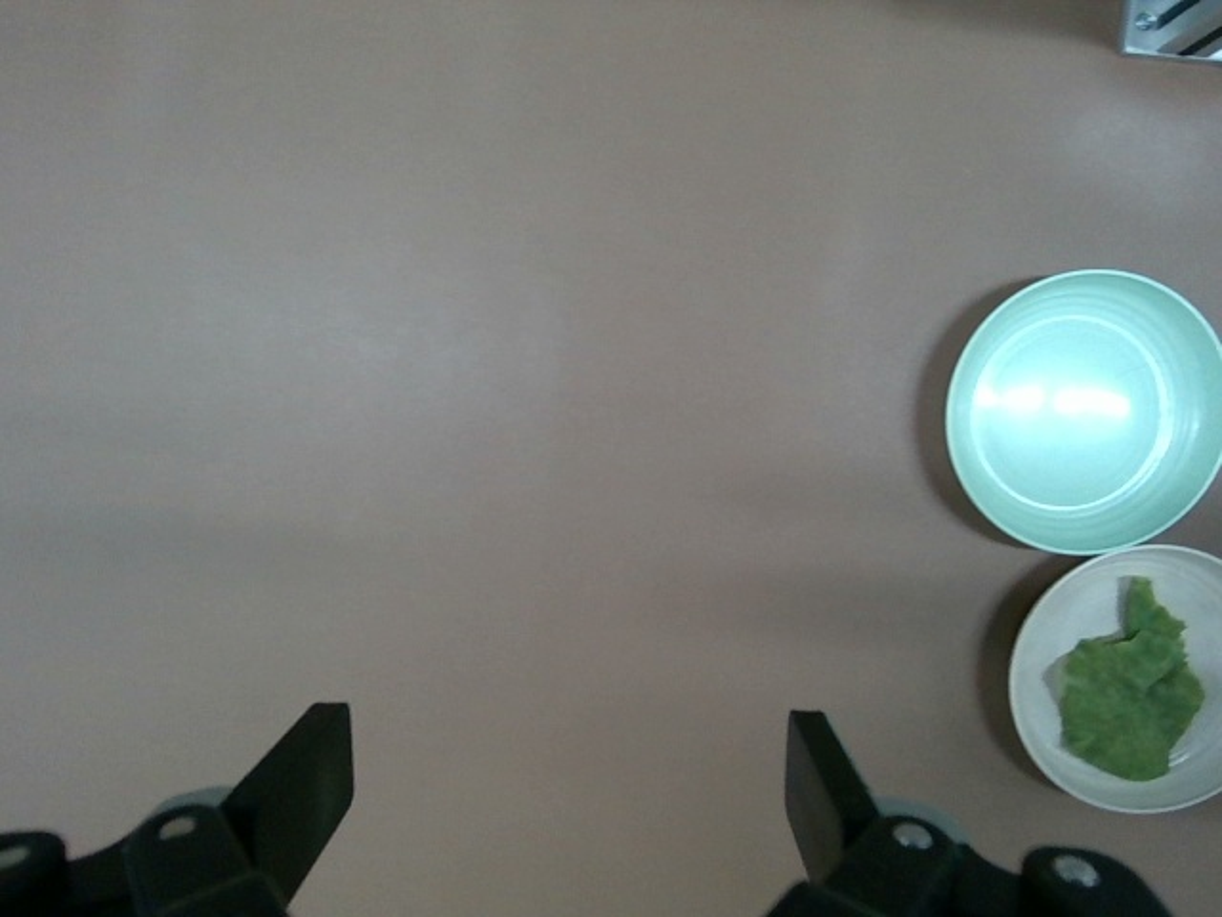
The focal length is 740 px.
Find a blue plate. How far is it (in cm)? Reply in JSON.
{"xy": [1083, 405], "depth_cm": 52.9}
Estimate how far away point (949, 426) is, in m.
0.512
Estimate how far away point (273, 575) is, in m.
0.554
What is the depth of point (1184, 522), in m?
0.541
